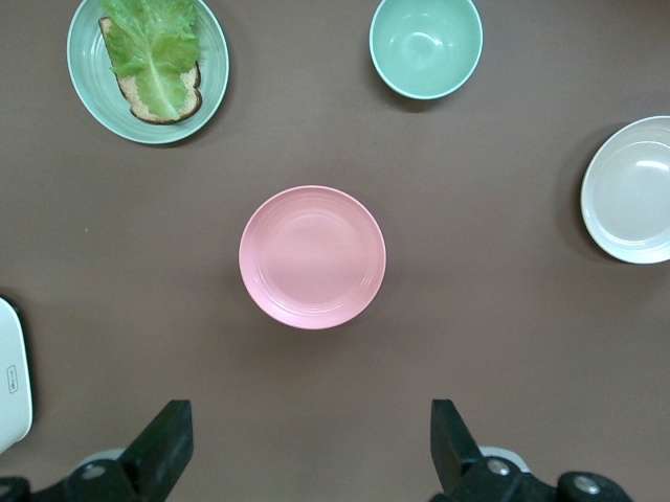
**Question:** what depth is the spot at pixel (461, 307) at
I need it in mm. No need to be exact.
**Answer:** 588

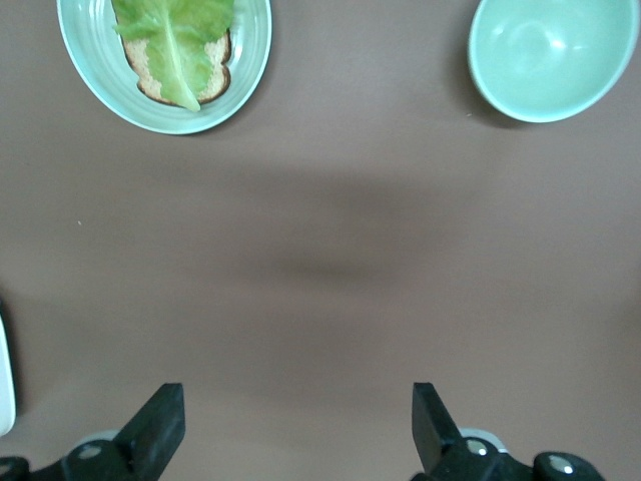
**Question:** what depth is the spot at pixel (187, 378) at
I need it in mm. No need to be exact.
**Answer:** 505

